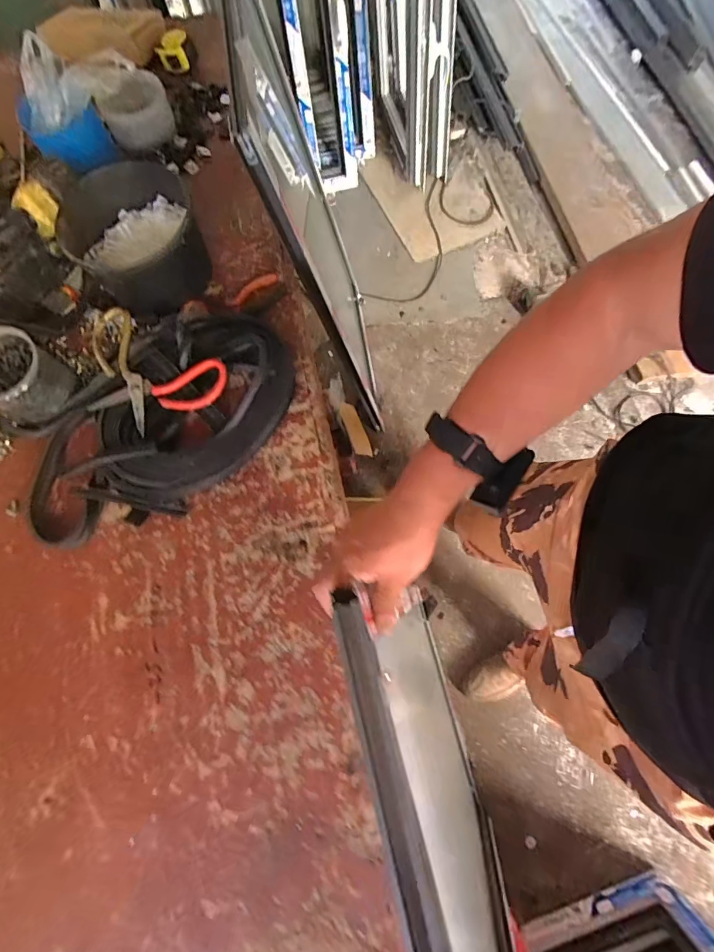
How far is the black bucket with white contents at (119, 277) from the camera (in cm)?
59.3
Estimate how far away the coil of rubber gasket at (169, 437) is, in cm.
56.8
